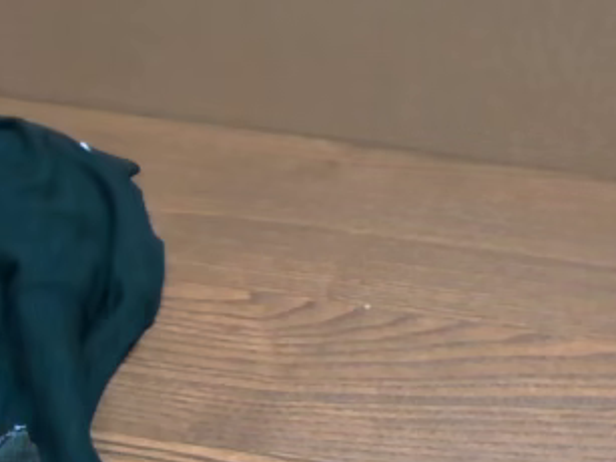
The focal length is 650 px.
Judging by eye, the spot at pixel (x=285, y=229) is 18.7 inches from the camera.
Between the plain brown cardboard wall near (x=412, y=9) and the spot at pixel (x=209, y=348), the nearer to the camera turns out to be the spot at pixel (x=209, y=348).
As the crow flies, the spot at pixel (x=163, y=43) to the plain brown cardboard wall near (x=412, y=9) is 8.9 inches.
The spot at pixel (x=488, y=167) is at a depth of 23.5 inches.
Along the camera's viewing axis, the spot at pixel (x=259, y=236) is 18.4 inches out.
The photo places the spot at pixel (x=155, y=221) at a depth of 18.7 inches.
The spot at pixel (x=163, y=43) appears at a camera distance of 23.7 inches.
